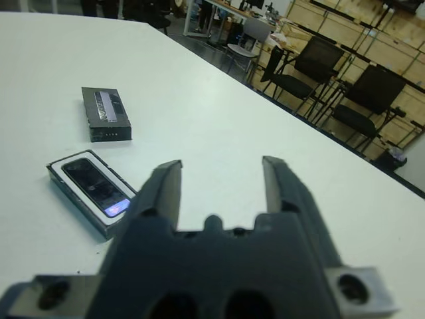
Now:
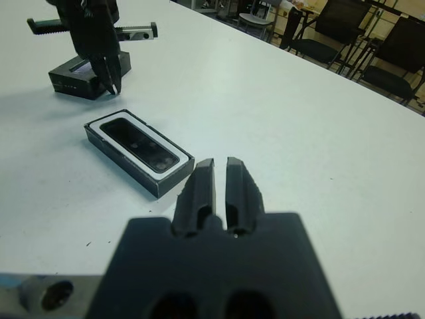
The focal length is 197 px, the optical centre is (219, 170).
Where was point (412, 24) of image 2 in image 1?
[379, 72]
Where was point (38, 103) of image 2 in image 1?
[6, 133]
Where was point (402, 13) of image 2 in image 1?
[371, 61]
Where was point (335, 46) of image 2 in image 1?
[311, 84]
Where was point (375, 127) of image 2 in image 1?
[323, 174]
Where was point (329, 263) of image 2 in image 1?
hidden
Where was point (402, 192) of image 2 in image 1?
[334, 238]
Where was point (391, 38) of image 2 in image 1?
[360, 82]
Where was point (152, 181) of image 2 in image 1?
[101, 225]
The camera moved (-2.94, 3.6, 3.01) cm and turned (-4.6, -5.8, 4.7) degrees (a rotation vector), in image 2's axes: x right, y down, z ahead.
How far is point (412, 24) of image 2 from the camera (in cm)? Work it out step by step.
Same point in image 1: (379, 72)
Lens distortion: too large to triangulate
Estimated depth ≈ 173.2 cm
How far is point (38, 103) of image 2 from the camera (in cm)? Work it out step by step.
Same point in image 1: (6, 133)
Lens distortion: too large to triangulate
Estimated depth ≈ 23.3 cm
